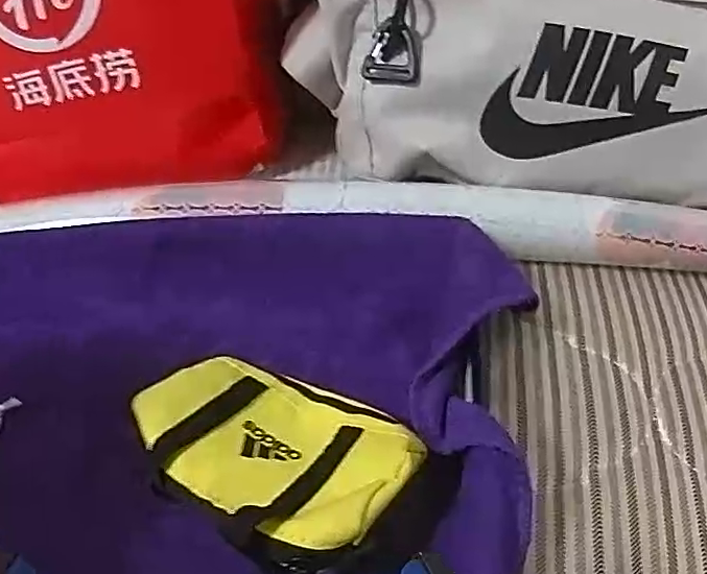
> What is the Euclidean distance between pixel x=357, y=463 and the small yellow-and-black zip pouch seen at x=279, y=468 (m)?
0.03
> The small yellow-and-black zip pouch seen at x=279, y=468 or pixel x=440, y=163: which one is farther away from the camera?
pixel x=440, y=163
> depth check: pixel x=696, y=481 beyond pixel x=136, y=293? Return a boolean.
false
> how far away is pixel x=357, y=463 from the camera in this shot
In m, please.
0.22
> What is the depth value of pixel x=127, y=476 (m)?
0.25
> Quick check: how far is pixel x=136, y=293 from pixel x=616, y=551 (m)?
0.26
